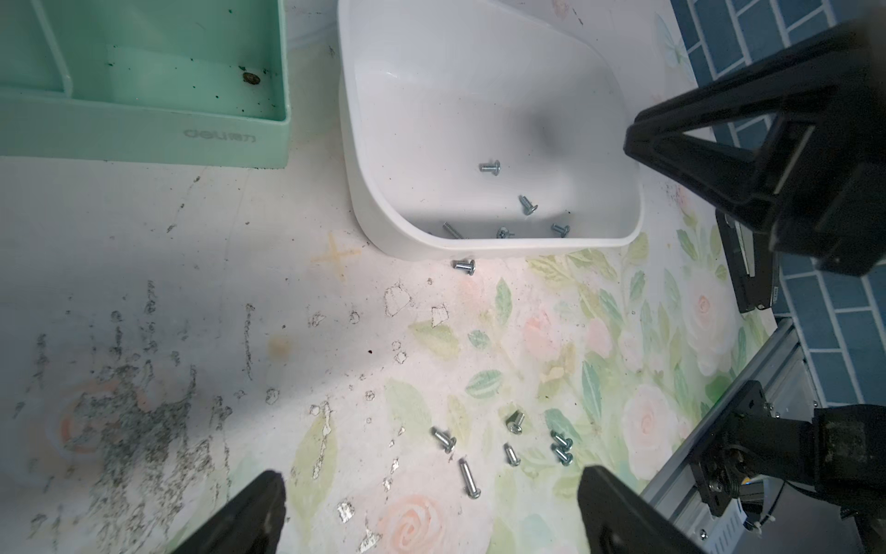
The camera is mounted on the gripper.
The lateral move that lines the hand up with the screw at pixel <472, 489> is 27 millimeters right.
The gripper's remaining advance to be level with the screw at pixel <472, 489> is 78 millimeters.
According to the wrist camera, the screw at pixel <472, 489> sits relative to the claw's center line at 129 millimeters down.
